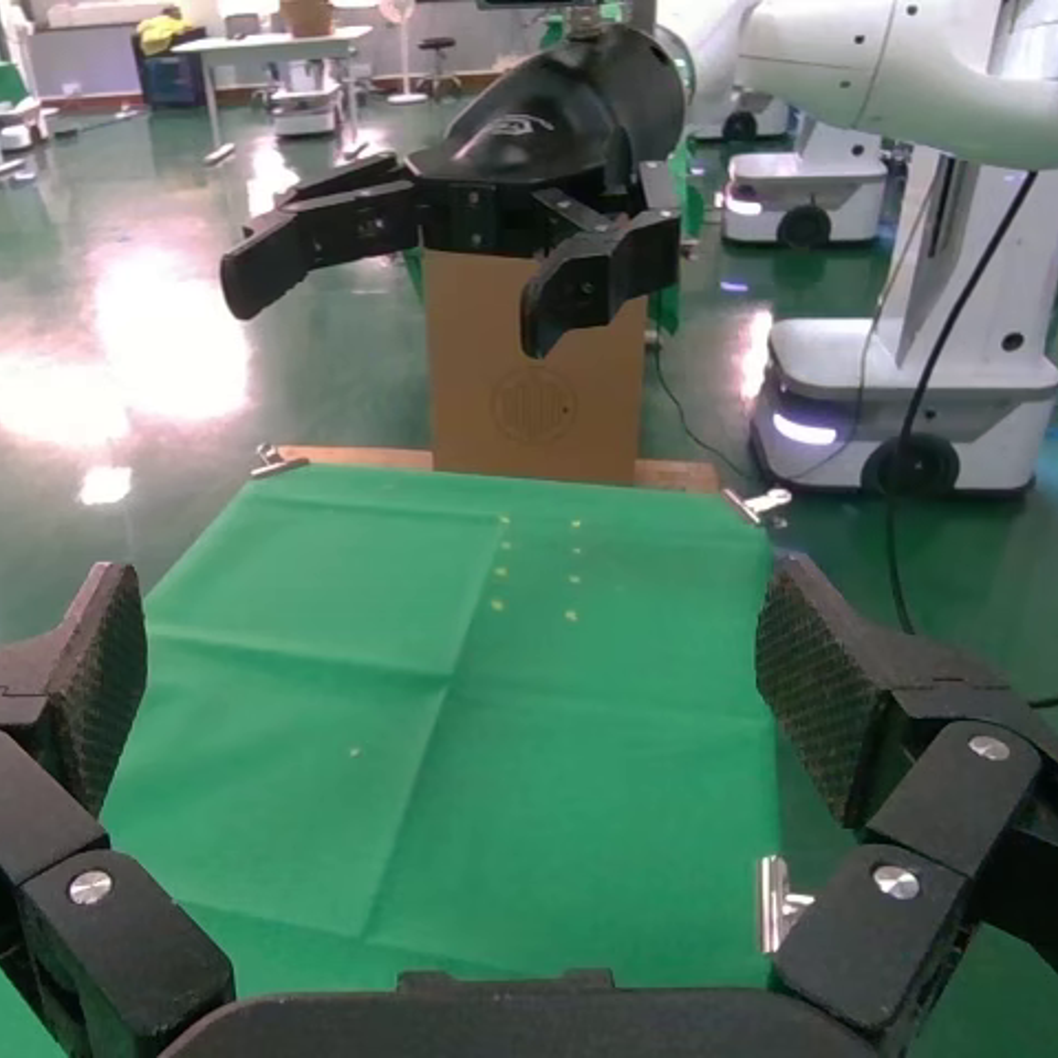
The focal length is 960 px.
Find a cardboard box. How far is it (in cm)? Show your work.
Location: (532, 417)
Endpoints: (430, 360), (643, 377)
Size in the image = √((643 - 430)² + (377 - 360)²) = 214 px
Real size ≈ 39.5 cm
Depth = focal length · real size / size in the image = 960 · 39.5 / 214 = 177.2 cm
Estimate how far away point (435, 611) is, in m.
0.917
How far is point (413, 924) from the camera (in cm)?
63.6
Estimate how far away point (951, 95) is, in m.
0.534
